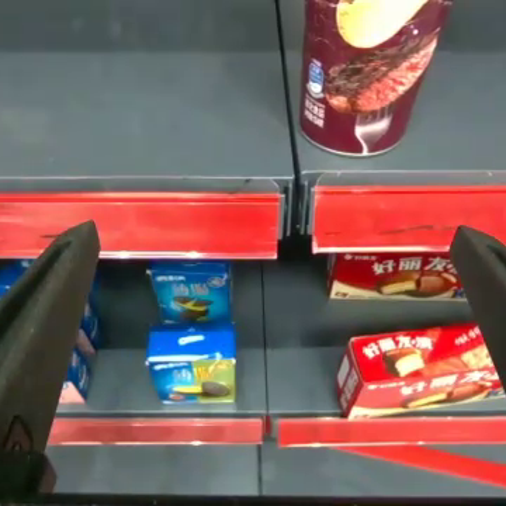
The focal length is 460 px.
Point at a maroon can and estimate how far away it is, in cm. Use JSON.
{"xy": [370, 37], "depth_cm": 21.9}
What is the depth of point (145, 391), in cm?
58.3
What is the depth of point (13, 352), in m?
0.081
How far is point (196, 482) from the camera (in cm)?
82.3
